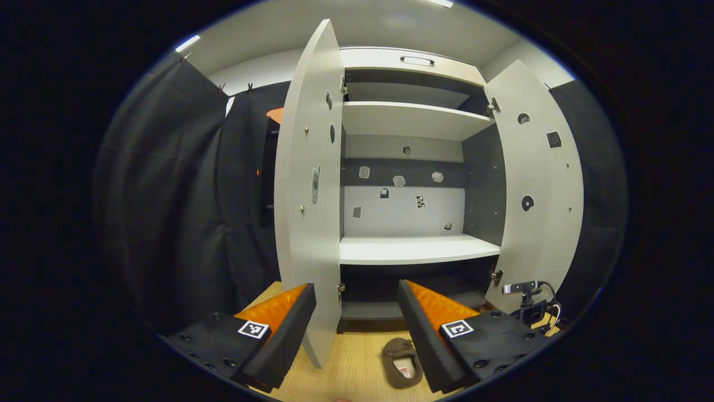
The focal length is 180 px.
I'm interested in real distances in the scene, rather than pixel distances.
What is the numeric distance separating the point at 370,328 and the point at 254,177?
3.504ft

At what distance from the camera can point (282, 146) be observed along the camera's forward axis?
0.163 meters

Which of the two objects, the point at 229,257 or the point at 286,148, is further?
the point at 229,257

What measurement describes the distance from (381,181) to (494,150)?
1.597ft

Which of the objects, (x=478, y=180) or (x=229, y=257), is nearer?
(x=478, y=180)

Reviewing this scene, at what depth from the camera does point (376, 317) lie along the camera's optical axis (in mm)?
435

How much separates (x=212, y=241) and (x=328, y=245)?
88.0 cm

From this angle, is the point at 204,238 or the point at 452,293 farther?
the point at 204,238

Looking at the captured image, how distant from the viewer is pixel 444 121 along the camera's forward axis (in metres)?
0.537

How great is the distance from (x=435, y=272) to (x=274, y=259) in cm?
92.1

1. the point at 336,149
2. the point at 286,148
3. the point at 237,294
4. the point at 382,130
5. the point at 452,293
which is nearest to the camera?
the point at 286,148

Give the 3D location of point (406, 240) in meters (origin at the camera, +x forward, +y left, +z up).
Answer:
(0.639, -0.188, -0.153)

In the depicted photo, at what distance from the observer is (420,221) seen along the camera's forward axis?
0.747 metres

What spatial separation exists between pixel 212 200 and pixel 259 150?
17.61 inches

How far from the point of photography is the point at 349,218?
2.496 feet

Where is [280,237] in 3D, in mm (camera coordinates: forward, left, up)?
(163, 75, -37)

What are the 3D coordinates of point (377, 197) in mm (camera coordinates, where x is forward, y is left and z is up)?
(752, -92, 32)

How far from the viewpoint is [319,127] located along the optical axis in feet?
0.832

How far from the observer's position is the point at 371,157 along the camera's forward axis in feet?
2.447

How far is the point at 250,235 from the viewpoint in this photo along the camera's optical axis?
3.217ft

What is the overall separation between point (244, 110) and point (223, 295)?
55.39 inches

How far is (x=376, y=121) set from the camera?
1.989 ft

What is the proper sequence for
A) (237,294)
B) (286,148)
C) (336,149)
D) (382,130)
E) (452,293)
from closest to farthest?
(286,148)
(336,149)
(452,293)
(382,130)
(237,294)
